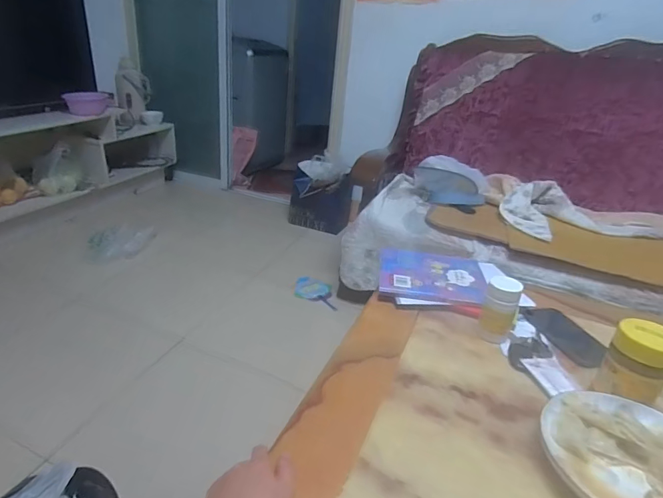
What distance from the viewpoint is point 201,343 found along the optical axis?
1.45 meters

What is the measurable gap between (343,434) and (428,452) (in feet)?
0.33

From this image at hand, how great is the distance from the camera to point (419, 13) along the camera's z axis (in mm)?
1890

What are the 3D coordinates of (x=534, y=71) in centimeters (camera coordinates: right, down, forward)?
(75.2, -66.6, 167.7)

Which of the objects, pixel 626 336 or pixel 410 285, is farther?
pixel 410 285

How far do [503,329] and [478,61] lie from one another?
52.91 inches

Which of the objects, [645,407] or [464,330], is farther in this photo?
[464,330]

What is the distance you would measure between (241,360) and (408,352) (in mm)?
964

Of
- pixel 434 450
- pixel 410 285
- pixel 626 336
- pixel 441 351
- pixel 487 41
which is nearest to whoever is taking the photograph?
pixel 434 450

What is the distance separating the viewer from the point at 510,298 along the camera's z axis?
72.0cm

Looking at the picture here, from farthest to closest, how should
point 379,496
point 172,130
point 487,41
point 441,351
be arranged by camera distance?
point 172,130 → point 487,41 → point 441,351 → point 379,496

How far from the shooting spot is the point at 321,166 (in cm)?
219.1

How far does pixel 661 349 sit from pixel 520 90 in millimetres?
1380

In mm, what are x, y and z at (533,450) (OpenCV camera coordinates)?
(248, 250, 555)

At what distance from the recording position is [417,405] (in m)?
0.59

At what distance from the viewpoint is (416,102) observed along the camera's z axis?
1.82 m

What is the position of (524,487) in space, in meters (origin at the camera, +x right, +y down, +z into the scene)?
(0.218, 0.273, 0.511)

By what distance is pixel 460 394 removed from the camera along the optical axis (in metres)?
0.62

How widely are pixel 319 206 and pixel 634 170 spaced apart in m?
1.28

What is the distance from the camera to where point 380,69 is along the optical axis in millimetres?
2018

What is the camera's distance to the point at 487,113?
5.746 ft

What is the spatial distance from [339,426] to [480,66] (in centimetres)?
161.0

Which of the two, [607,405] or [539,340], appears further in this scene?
[539,340]
